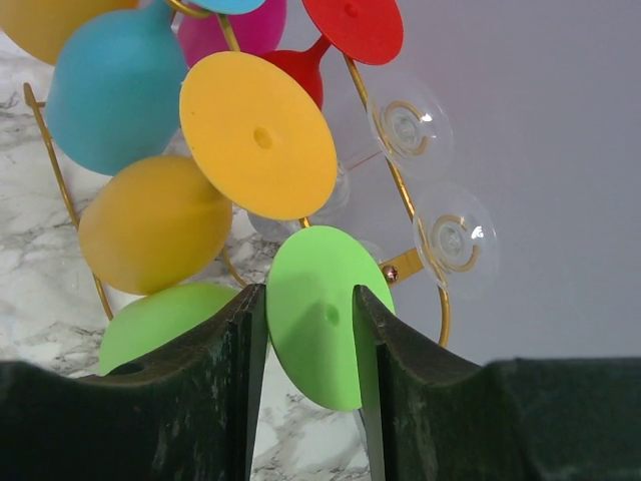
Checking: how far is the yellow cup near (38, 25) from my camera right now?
231 millimeters
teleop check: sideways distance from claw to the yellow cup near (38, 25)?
left 163 millimeters
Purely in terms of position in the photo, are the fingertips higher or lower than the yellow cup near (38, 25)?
lower
